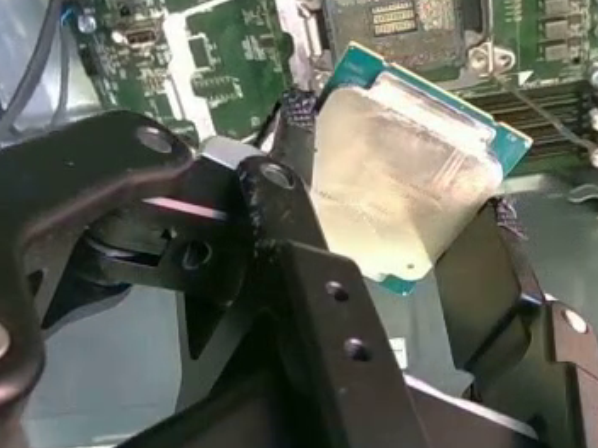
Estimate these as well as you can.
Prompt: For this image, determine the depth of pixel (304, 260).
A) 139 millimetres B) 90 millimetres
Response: B)

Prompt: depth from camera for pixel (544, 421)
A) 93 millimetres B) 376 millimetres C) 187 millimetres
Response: A)

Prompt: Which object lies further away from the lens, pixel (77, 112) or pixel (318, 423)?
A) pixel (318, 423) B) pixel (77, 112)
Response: B)

